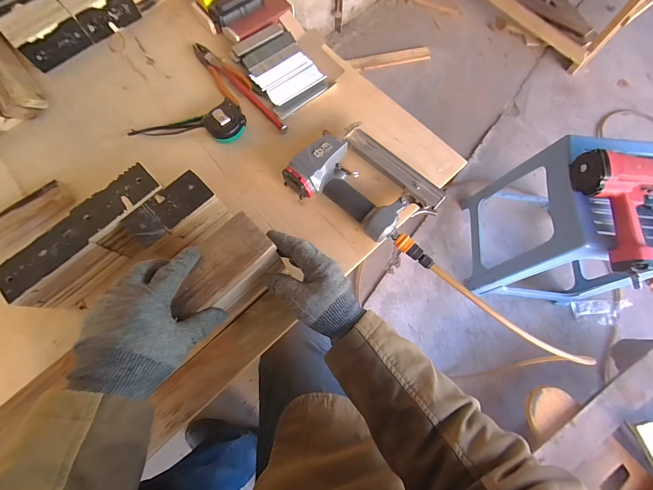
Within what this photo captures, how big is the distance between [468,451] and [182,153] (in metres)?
0.59

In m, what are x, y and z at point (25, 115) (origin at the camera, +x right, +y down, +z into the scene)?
(-0.578, -0.248, 0.557)

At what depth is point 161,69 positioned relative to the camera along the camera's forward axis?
0.60 m

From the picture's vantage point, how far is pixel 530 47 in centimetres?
126.8

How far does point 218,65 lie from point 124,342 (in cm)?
54.3

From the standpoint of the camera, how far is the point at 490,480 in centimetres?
25.5

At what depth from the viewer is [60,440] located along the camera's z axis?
21.2cm

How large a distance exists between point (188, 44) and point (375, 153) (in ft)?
1.56

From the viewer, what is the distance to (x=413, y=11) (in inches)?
56.07

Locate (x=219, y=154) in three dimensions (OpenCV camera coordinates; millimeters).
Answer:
(-196, -166, 530)

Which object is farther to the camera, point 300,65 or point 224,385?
point 300,65

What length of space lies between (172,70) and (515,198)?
3.626ft

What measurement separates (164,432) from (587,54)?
1.74 m

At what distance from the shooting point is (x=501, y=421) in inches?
36.14

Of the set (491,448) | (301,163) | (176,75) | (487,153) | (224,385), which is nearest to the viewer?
(491,448)

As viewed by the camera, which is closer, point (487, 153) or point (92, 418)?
point (92, 418)

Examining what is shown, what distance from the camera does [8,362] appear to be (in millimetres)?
427

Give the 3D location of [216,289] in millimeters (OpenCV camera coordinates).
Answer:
(-128, 52, 337)

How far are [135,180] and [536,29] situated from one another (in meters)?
1.64

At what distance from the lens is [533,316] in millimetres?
1017

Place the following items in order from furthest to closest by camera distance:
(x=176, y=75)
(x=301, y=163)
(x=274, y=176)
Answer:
(x=176, y=75)
(x=274, y=176)
(x=301, y=163)

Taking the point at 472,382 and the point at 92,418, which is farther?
the point at 472,382

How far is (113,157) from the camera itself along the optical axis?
1.756 ft
